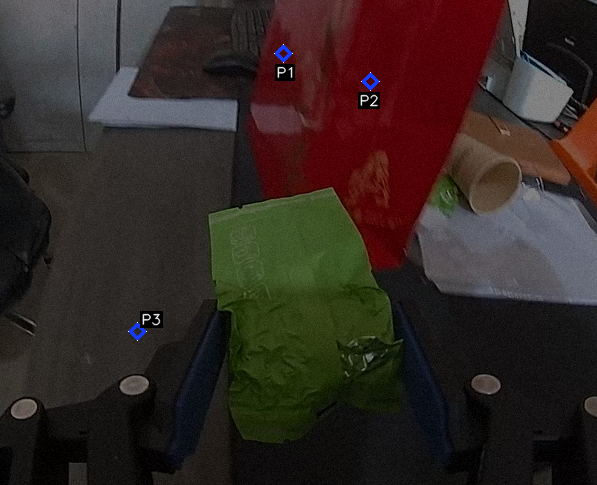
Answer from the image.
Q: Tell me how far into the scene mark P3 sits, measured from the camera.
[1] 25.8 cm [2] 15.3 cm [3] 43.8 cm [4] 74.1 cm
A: [1] 25.8 cm
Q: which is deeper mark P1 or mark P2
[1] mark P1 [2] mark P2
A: [1] mark P1
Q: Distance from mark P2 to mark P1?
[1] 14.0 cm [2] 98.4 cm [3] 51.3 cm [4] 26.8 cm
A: [1] 14.0 cm
